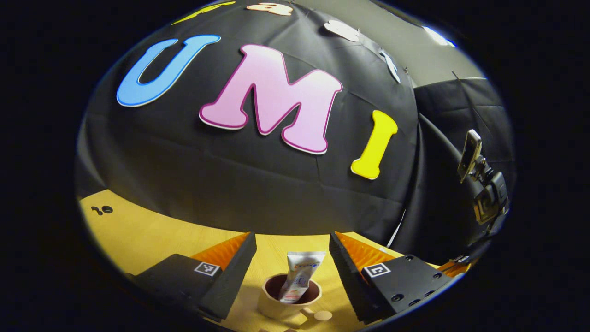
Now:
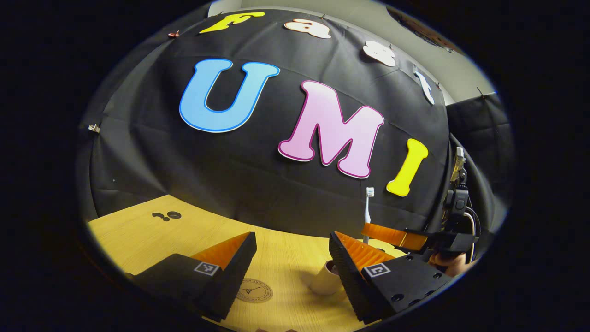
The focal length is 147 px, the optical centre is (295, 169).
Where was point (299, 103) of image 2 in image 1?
[234, 64]
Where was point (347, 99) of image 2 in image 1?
[297, 62]
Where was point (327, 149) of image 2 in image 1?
[266, 113]
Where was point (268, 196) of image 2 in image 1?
[194, 182]
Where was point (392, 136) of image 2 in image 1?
[353, 107]
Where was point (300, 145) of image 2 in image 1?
[229, 108]
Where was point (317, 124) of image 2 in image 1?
[253, 84]
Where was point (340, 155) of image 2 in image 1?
[284, 122]
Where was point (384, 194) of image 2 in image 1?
[349, 176]
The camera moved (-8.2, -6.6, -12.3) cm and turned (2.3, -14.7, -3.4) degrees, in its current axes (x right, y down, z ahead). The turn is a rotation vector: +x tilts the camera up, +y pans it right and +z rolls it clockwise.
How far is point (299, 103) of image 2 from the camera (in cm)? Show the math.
In image 1: (234, 64)
Lens distortion: too large to triangulate
Depth ≈ 43.9 cm
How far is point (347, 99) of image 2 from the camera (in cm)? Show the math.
In image 1: (297, 62)
Lens distortion: too large to triangulate
Depth ≈ 46.5 cm
